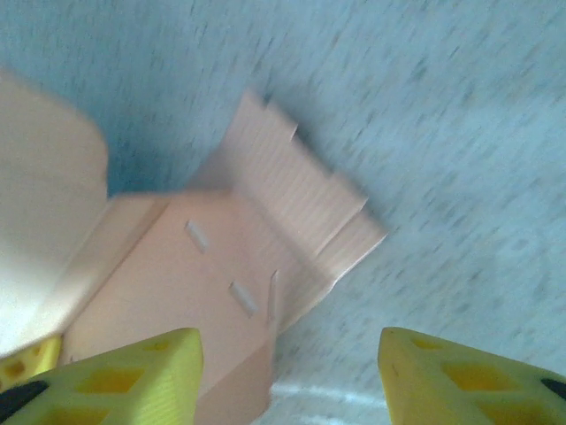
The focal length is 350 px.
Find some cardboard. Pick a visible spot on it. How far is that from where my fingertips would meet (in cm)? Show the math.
Where the fingertips would meet: pixel (289, 344), depth ≈ 9.3 cm
Cardboard: pixel (231, 257), depth ≈ 19.2 cm
Ahead = object depth - fingertip depth = 19.2 - 9.3 = 9.9 cm
Right of the fingertips ≈ -3.1 cm
Down from the fingertips ≈ -1.2 cm
Distance = √(ahead² + right² + down²) = √(9.9² + (-3.1)² + (-1.2)²) = 10.4 cm
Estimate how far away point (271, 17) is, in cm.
17.9
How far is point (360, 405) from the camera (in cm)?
16.5
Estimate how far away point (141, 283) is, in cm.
21.9
